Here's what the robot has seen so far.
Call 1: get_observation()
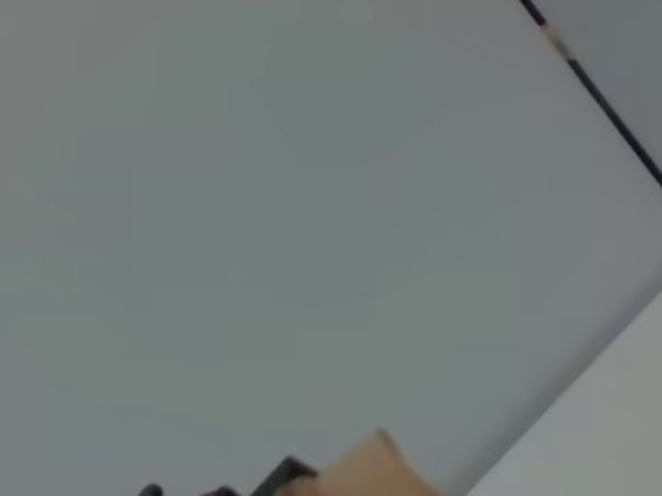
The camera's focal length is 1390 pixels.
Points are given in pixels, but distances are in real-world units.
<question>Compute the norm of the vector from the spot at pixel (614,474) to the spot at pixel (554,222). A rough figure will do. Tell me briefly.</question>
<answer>Around 14 centimetres, point to point.</answer>
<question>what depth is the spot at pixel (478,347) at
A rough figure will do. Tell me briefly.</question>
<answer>Depth: 72 centimetres.</answer>
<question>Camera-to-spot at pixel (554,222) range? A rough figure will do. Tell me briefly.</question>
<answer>72 centimetres.</answer>
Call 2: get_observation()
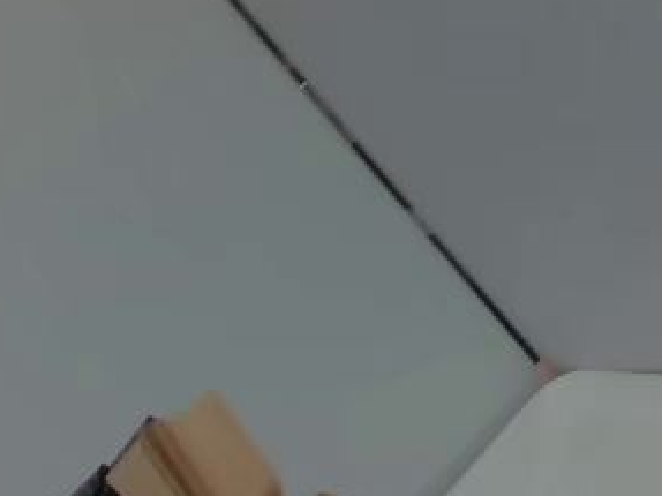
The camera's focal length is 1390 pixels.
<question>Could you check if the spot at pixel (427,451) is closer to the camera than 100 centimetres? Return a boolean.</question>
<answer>true</answer>
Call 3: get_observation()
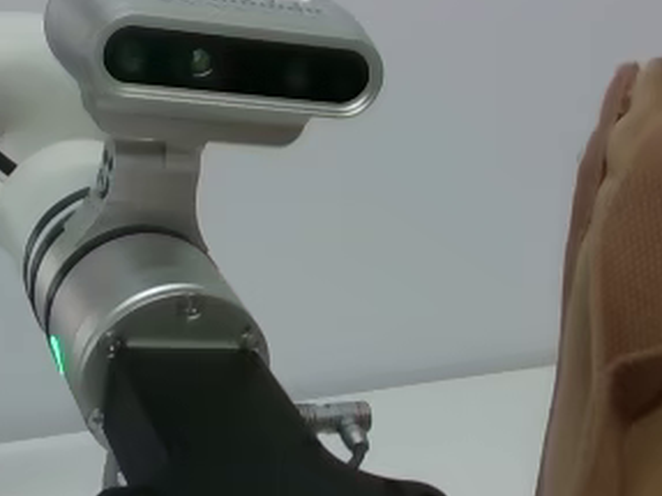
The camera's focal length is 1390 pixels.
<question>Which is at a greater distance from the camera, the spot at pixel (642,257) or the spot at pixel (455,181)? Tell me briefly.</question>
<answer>The spot at pixel (455,181) sits farther back.</answer>
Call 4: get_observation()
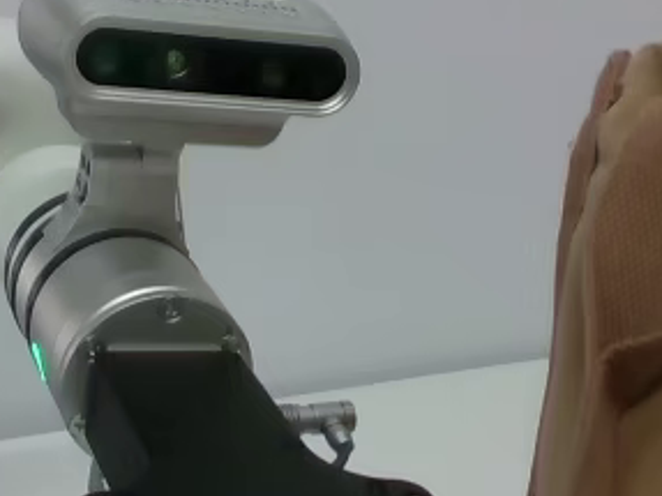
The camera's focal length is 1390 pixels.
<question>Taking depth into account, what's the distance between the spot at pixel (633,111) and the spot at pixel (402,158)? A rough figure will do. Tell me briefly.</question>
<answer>Just about 54 centimetres.</answer>
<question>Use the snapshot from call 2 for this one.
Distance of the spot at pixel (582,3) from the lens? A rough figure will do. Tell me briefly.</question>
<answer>Depth: 57 centimetres.</answer>
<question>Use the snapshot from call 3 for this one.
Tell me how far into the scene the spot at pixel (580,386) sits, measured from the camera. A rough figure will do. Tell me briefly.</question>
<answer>Maybe 31 centimetres.</answer>
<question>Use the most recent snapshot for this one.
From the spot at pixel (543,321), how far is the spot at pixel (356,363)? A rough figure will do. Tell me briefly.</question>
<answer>I get 12 centimetres.</answer>
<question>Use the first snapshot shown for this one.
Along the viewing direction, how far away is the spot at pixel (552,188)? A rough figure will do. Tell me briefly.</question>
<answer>72 centimetres, roughly.</answer>
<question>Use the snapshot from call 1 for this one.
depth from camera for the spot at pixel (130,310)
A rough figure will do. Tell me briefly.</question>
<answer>I'd estimate 65 centimetres.</answer>
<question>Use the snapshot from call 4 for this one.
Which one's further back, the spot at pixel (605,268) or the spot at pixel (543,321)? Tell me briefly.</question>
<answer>Farther: the spot at pixel (543,321)</answer>
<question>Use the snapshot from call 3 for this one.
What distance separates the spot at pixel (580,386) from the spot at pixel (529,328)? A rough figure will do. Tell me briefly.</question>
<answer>Around 57 centimetres.</answer>
